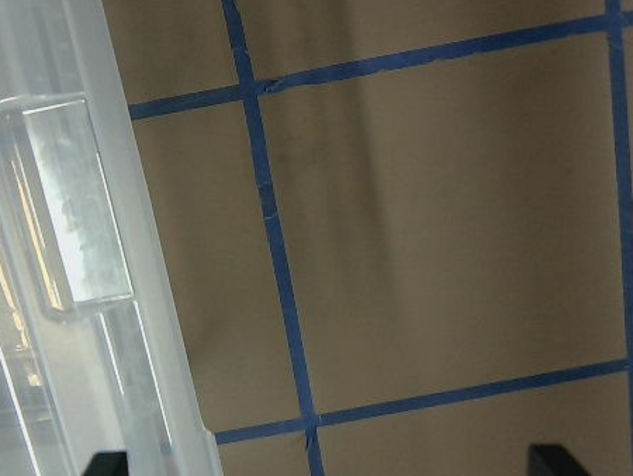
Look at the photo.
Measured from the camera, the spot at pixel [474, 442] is 49.2 centimetres away.
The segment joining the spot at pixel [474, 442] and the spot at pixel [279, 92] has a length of 29.1 centimetres.
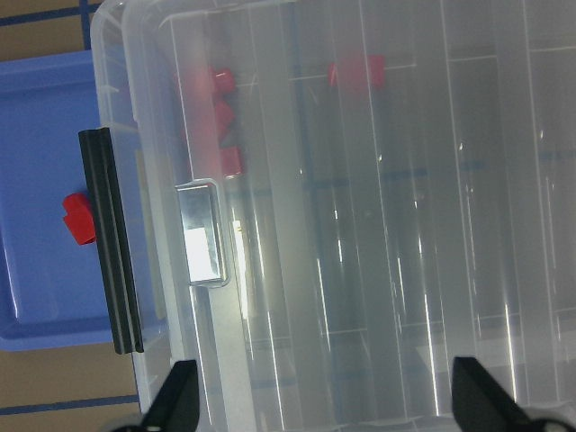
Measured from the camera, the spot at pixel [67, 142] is 49.9 centimetres away.
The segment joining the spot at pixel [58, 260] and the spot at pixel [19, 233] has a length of 5.7 centimetres.
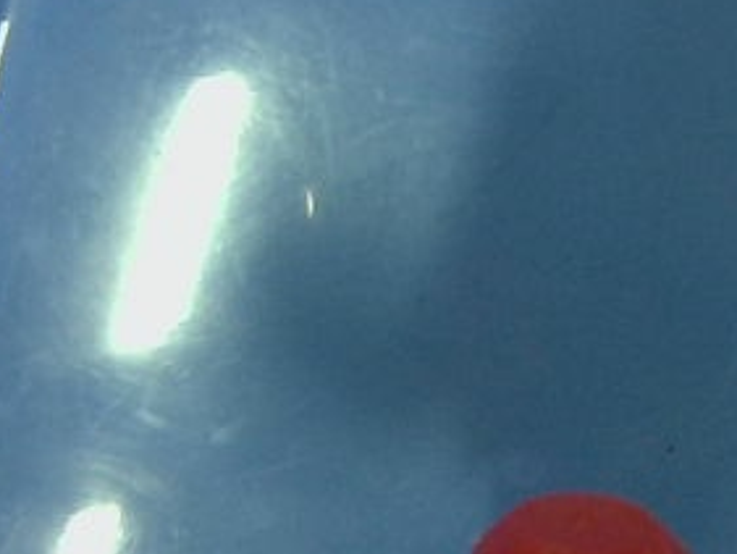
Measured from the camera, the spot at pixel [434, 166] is 20.7 centimetres away.
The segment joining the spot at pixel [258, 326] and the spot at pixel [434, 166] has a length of 4.1 centimetres.
